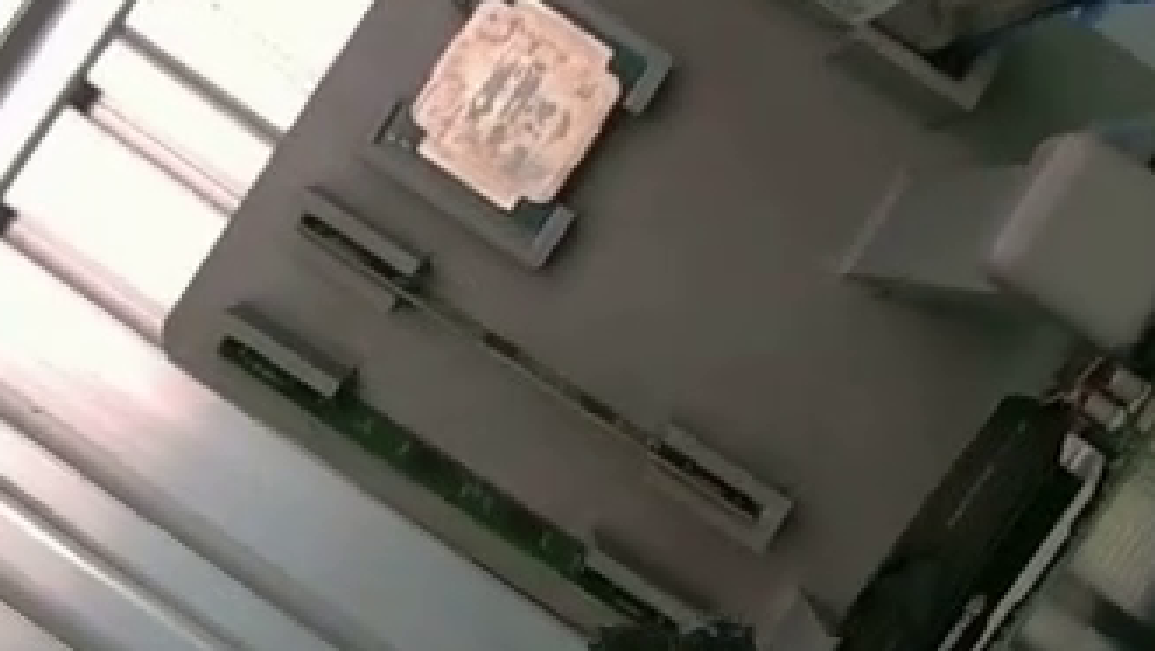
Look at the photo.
> Suppose the expansion card seen at (957, 558) gets towed away from the ram. Which side of the expansion card seen at (957, 558) is at the front, right or left?
right
> Someone sharing the camera's viewpoint is told to glance toward the gray holder seen at (764, 222). With 12 o'clock straight ahead, should they glance nearer 9 o'clock or 3 o'clock?
3 o'clock
> Held up as a printed transparency and seen from its reverse side, which side of the expansion card seen at (957, 558) would the ram be on, left or right?
right
> If a loop walks image rows from top to bottom, which of the ram or the processor chip seen at (516, 96) does it hit last?
the ram
